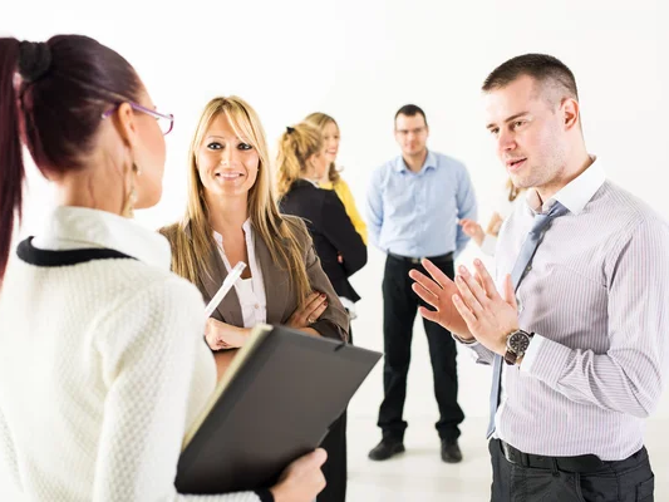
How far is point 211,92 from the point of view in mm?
5229

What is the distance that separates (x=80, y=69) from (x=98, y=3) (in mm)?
4775

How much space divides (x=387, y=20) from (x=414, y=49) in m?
0.29

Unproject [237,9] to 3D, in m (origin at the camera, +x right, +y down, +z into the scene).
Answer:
(-0.71, -1.78, 5.18)

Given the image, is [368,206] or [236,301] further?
[368,206]

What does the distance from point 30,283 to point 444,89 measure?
14.5ft

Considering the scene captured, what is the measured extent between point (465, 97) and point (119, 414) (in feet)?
14.8

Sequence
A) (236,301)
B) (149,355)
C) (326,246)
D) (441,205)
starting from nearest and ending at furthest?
(149,355), (236,301), (326,246), (441,205)

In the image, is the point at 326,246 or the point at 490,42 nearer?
the point at 326,246

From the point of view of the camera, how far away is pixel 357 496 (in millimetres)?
3573

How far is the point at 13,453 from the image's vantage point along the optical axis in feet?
3.53

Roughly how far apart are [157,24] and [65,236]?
4.69 meters

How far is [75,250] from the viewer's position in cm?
91

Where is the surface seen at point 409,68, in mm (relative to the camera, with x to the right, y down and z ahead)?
(538, -1305, 5046)

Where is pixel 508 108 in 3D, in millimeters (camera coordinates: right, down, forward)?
(434, -354, 1759)

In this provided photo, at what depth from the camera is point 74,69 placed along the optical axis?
3.04ft

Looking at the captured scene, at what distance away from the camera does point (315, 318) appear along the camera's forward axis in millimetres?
2197

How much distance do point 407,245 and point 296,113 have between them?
140 centimetres

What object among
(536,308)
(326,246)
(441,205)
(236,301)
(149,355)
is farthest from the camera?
(441,205)

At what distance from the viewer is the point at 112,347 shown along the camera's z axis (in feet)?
2.71

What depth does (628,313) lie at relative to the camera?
1488 millimetres

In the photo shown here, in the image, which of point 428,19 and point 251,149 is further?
point 428,19

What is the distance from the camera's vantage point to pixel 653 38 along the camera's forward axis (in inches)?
188
